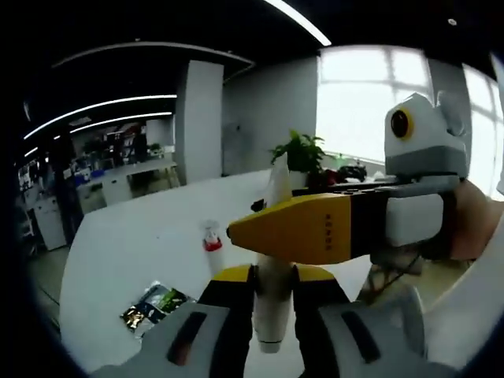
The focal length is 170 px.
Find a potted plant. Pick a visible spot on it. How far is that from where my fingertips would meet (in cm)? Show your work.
Where the fingertips would meet: at (264, 258), depth ≈ 12.4 cm
Potted plant: at (305, 155), depth ≈ 96.4 cm
Forward = object depth - fingertip depth = 96.4 - 12.4 = 84.0 cm
Right of the fingertips ≈ 22.5 cm
Down from the fingertips ≈ -28.2 cm
Straight-line distance = √(forward² + right² + down²) = √(84.0² + 22.5² + (-28.2)²) = 91.4 cm
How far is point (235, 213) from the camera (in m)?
0.730
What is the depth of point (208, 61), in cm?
217.1
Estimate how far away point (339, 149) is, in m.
2.109
